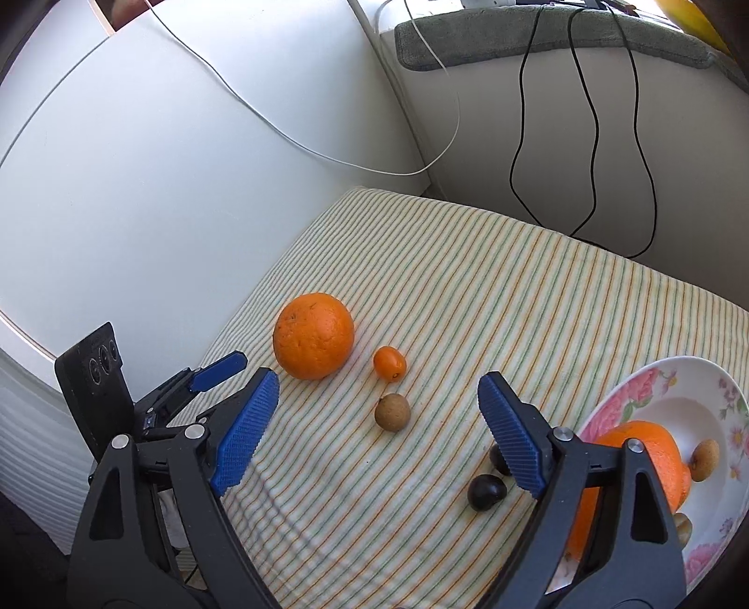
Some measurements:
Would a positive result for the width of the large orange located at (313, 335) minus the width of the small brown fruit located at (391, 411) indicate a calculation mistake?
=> No.
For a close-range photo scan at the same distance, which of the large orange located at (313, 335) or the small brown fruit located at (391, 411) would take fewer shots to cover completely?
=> The small brown fruit.
